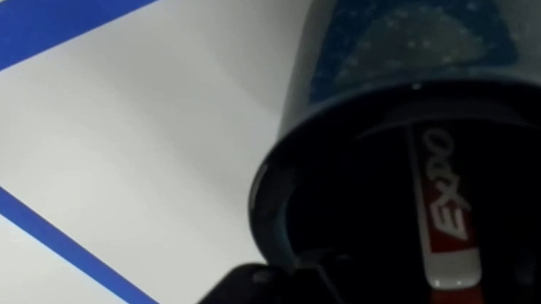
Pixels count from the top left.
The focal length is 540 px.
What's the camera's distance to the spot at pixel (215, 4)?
The depth is 7.6 in.
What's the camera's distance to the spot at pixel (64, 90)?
The depth is 9.5 in.
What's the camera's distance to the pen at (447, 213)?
The depth is 5.5 in.
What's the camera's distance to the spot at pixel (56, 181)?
The depth is 11.5 in.
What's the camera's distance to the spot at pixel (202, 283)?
The depth is 13.7 in.
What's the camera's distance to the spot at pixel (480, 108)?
The depth is 3.7 in.
